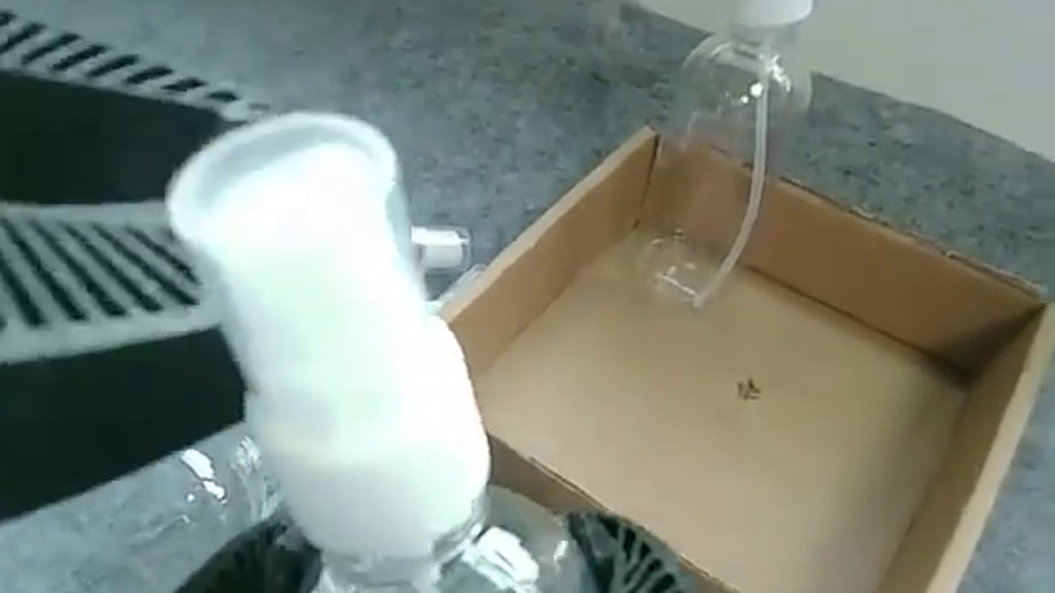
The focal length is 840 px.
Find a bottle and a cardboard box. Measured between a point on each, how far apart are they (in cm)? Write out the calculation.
Bottle: at (741, 98), depth: about 25.5 cm
Cardboard box: at (812, 431), depth: about 27.8 cm
Offset across the image: about 10.7 cm
Depth offset = 27.8 - 25.5 = 2.3 cm
Distance = sqrt(offset across the image^2 + depth offset^2) = sqrt(10.7^2 + 2.3^2) = 10.9 cm
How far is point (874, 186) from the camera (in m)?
0.364
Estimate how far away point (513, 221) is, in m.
0.339
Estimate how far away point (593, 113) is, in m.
0.388
